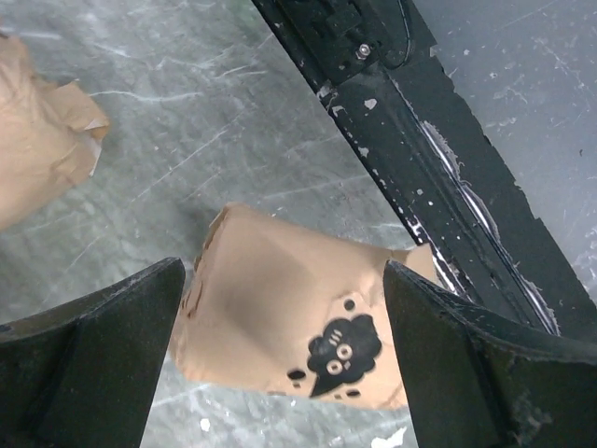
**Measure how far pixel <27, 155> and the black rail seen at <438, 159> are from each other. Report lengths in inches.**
11.8 inches

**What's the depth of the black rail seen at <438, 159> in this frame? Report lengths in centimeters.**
32.4 centimeters

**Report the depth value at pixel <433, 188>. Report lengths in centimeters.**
32.3 centimeters

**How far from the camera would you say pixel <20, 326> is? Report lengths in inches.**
3.2 inches

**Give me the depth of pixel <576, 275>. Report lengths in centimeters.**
35.3 centimeters

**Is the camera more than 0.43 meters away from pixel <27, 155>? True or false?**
False

